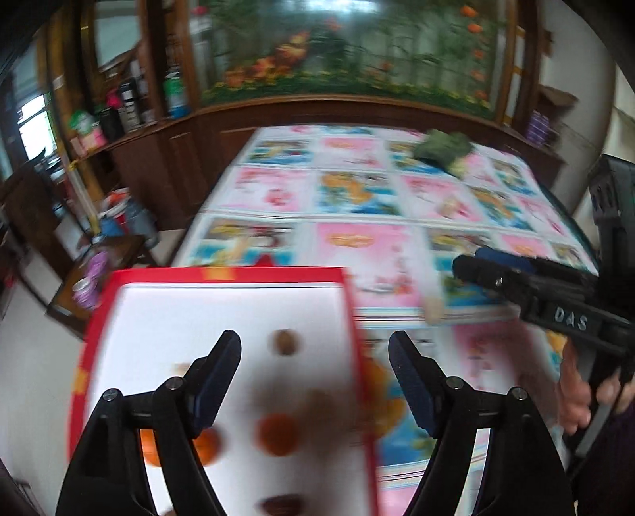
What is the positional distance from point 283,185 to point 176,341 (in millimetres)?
286

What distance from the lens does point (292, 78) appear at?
993 mm

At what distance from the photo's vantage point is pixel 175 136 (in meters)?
1.056

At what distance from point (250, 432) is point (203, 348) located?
3.34 inches

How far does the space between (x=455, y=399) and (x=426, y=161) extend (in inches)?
20.45

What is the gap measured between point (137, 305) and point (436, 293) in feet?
1.080

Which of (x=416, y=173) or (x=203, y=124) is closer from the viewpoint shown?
(x=416, y=173)

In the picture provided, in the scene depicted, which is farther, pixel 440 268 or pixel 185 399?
pixel 440 268

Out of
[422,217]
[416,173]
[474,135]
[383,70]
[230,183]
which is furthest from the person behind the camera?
[474,135]

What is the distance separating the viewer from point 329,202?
0.351 m

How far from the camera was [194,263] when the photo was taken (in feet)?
0.865

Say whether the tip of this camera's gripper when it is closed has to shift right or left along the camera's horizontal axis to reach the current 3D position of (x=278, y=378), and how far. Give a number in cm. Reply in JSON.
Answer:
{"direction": "left", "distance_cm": 3.0}

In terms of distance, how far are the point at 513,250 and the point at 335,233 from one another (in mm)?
280

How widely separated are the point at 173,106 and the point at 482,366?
5.163ft

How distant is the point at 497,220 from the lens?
1.081 feet

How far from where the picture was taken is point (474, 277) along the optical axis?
0.458 feet

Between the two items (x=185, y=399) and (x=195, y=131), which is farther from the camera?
(x=195, y=131)

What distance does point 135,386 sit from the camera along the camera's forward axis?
158 millimetres

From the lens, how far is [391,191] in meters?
0.372

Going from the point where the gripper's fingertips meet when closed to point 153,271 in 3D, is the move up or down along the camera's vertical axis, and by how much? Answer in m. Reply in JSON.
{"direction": "up", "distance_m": 0.032}

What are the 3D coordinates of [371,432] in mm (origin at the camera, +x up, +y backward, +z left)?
(-116, -143, -40)

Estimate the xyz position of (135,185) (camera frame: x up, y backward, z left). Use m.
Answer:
(0.535, -1.206, 1.168)

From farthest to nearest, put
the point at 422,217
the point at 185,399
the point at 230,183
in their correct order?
the point at 230,183
the point at 422,217
the point at 185,399

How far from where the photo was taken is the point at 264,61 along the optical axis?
35.15 inches

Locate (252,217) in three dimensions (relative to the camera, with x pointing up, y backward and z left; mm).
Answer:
(70, -324, 87)

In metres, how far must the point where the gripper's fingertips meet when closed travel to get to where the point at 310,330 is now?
0.087

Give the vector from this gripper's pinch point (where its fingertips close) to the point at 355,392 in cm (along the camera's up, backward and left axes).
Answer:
(-6.5, -4.7, -3.3)
